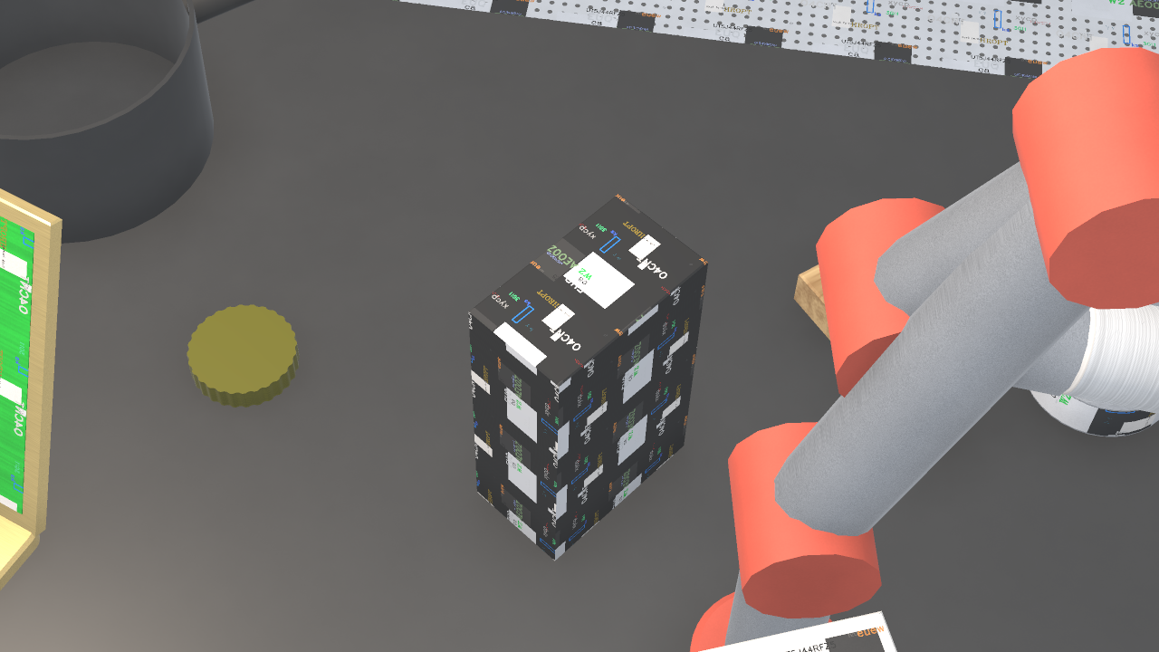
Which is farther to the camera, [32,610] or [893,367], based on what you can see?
[32,610]

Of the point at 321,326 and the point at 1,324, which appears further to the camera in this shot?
the point at 321,326

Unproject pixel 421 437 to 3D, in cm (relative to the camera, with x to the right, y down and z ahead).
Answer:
(-8.7, 6.2, 98.4)

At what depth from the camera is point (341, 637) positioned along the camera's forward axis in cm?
91.3

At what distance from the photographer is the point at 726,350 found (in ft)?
3.35

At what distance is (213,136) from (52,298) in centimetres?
27.8

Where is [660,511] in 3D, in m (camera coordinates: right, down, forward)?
(0.044, 0.100, 0.960)

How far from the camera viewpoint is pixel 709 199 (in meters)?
1.09

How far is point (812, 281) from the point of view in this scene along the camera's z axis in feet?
3.35

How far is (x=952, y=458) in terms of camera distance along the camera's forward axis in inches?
38.73

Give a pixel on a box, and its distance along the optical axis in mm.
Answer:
(584, 373), 818 mm

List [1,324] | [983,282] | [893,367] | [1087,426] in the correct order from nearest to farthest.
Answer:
[983,282] < [893,367] < [1,324] < [1087,426]

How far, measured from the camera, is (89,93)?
112.1 centimetres

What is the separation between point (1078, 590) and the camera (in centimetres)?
93.8

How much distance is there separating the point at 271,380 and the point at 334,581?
125 mm

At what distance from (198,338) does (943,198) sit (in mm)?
454

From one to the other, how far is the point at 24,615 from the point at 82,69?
381 millimetres

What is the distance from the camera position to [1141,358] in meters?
0.70
